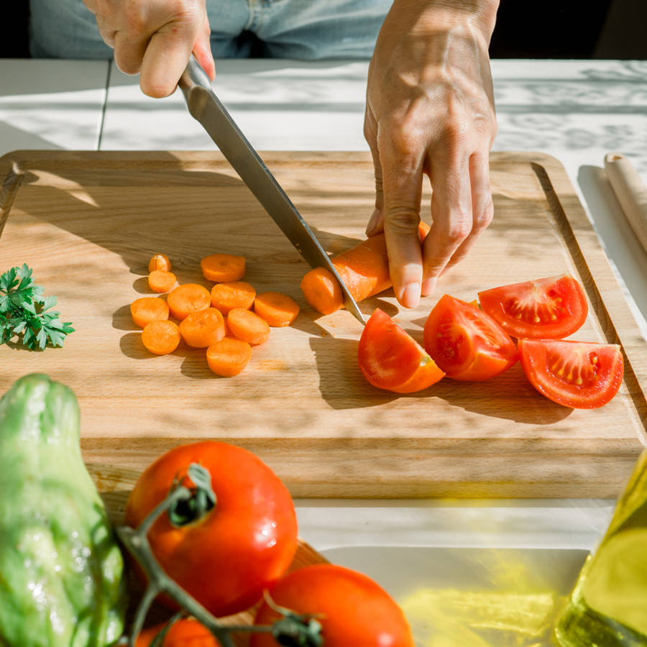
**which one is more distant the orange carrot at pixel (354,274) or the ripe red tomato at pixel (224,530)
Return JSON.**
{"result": "orange carrot"}

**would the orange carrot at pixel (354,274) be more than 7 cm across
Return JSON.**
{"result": false}

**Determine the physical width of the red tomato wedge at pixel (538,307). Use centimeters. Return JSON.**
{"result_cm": 3.3}

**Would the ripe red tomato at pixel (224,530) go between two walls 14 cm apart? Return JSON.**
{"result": true}

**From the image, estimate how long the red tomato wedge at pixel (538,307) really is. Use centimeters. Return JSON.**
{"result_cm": 6.0}

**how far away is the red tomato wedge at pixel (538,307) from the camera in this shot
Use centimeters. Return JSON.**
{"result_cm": 58.3}

